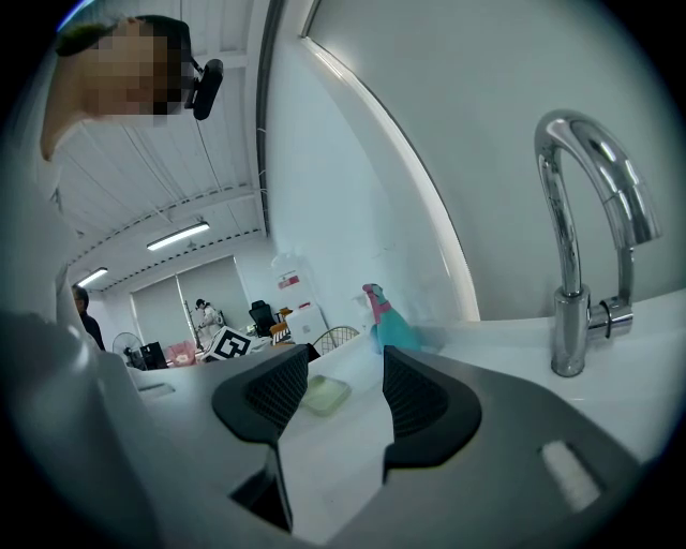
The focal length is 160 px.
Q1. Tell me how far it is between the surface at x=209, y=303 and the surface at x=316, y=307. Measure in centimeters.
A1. 342.6

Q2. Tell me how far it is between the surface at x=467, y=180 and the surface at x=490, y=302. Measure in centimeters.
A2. 31.3

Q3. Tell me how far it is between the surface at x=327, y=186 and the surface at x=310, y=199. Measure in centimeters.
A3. 23.4

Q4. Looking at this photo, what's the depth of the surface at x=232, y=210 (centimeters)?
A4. 258.0

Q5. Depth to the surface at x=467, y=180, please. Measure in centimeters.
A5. 30.2

